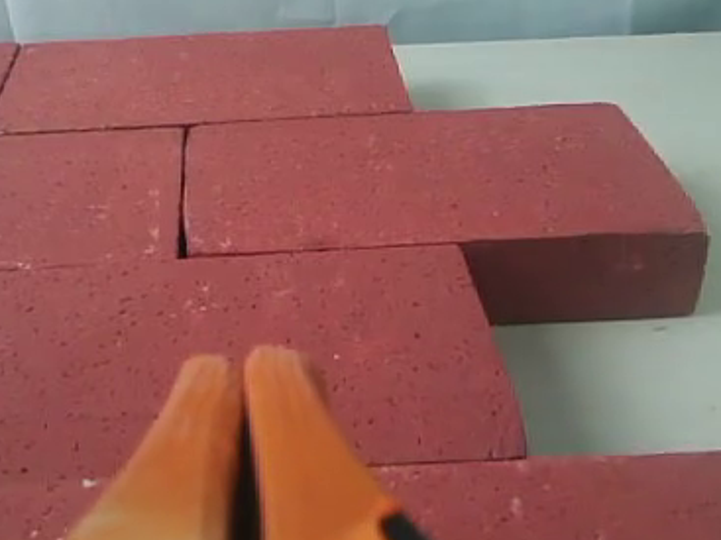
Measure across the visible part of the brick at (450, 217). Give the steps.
True span ≈ 23.2 cm
Opposite edges: (187, 230), (694, 206)
Apparent span = √((694 − 187)² + (230 − 206)²) = 508 px
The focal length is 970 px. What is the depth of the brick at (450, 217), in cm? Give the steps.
Depth = focal length × true span ÷ apparent span = 970 × 23.2 ÷ 508 = 44.3 cm
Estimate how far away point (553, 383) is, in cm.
42.5
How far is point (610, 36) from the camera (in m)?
0.73
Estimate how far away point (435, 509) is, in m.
0.31
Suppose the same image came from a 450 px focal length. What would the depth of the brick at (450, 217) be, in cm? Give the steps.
Depth = focal length × true span ÷ apparent span = 450 × 23.2 ÷ 508 = 20.6 cm
